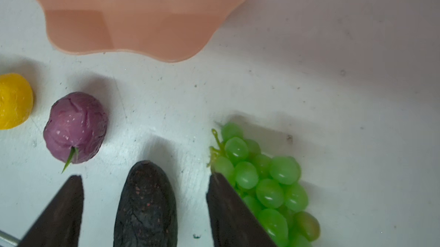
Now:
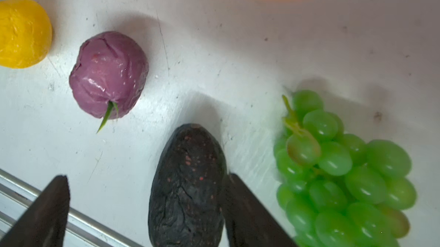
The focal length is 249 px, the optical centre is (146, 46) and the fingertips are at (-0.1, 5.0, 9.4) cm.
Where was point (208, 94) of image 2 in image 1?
[159, 135]
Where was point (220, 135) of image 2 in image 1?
[172, 169]
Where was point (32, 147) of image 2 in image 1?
[19, 200]
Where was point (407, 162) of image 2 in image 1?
[298, 170]
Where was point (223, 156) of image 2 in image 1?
[169, 185]
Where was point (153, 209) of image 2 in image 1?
[115, 238]
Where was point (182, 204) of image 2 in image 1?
[135, 229]
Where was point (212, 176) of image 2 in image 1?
[157, 202]
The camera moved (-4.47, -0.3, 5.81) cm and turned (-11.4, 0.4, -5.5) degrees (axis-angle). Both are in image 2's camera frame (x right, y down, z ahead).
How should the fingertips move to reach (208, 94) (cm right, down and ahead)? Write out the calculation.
In image 1: (159, 135)
Lens distortion: small
Corrected for the turn = (159, 135) rotated by (11.4, -0.4, 5.5) degrees = (151, 83)
Parallax in x = 151 - 208 = -57 px
Pixels from centre = 151 - 146 = 5 px
Depth = (focal length · move right - pixels from centre · move ahead) / parallax = (249 · (-4.47) - 5 · 5.81) / (-57) = (-1113.03 - 29.05) / (-57) = -1142.08 / (-57) = 20.0 cm
Right of the camera ≈ 5.0 cm
Down from the camera ≈ 3.6 cm
From the fingertips = (right, down, depth) - fingertips = (5.0, 3.6, 20.0) - (-0.1, 5.0, 9.4) = (5.1, -1.4, 10.6) cm
Is that point where the fingertips would close? no
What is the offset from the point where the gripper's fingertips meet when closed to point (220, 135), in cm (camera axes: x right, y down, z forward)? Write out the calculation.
In image 1: (172, 169)
Lens distortion: small
Corrected for the turn = (172, 169) rotated by (11.4, -0.4, 5.5) degrees = (160, 114)
Parallax in x = 160 - 220 = -60 px
Pixels from centre = 160 - 146 = 14 px
Depth = (focal length · move right - pixels from centre · move ahead) / parallax = (249 · (-4.47) - 14 · 5.81) / (-60) = (-1113.03 - 81.34) / (-60) = -1194.37 / (-60) = 19.9 cm
Right of the camera ≈ 5.9 cm
Down from the camera ≈ 6.7 cm
From the fingertips = (right, down, depth) - fingertips = (5.9, 6.7, 19.9) - (-0.1, 5.0, 9.4) = (6.0, 1.7, 10.5) cm
Is that point where the fingertips would close? no
